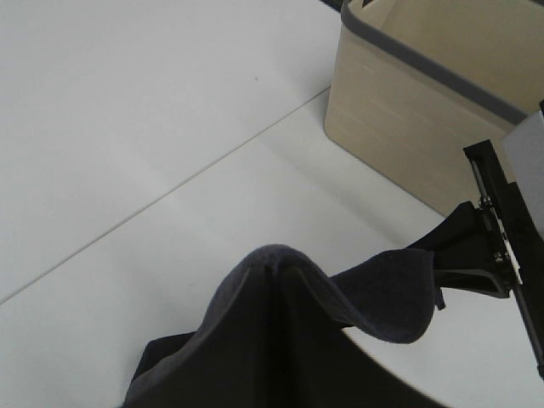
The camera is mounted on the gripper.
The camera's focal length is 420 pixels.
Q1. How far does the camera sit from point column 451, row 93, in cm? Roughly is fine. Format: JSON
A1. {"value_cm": 46}

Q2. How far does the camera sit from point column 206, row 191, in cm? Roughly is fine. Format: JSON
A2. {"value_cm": 61}

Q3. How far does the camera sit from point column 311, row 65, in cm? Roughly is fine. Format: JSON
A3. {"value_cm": 79}

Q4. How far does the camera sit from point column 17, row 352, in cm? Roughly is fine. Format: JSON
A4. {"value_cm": 46}

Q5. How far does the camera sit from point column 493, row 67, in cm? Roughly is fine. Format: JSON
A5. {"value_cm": 66}

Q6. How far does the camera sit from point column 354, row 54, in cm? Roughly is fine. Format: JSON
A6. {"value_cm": 52}

